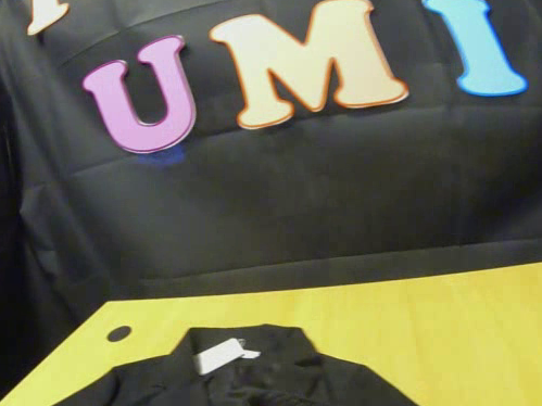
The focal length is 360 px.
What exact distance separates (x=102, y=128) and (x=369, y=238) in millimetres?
711

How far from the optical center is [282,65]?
71.1 centimetres

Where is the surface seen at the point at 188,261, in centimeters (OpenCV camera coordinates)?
(-20.9, 16.3, 88.7)

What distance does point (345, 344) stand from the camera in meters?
0.449

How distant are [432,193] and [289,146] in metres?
0.320

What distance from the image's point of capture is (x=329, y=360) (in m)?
0.401

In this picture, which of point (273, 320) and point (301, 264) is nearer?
point (273, 320)

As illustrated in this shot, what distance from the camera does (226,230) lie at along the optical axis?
843 millimetres

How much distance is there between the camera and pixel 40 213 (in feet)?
3.032

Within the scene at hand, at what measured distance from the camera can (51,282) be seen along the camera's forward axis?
3.140 ft

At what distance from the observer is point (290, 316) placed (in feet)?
1.838

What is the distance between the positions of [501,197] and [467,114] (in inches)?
8.26

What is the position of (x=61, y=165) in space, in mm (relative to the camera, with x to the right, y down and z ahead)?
(-573, -155, 889)

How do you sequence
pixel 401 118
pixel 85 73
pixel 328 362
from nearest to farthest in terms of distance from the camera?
1. pixel 328 362
2. pixel 401 118
3. pixel 85 73

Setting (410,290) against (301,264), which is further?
(301,264)

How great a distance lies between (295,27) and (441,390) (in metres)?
0.758

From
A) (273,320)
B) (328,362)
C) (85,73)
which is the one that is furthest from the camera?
(85,73)

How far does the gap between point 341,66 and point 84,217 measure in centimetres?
78.9

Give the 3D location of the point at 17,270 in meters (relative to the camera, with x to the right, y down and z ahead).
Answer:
(-0.738, 0.178, 0.846)

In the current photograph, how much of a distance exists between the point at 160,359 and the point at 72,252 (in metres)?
0.662

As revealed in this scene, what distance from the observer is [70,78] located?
0.809 metres

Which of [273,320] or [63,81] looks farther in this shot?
[63,81]

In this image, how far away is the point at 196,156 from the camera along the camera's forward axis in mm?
808
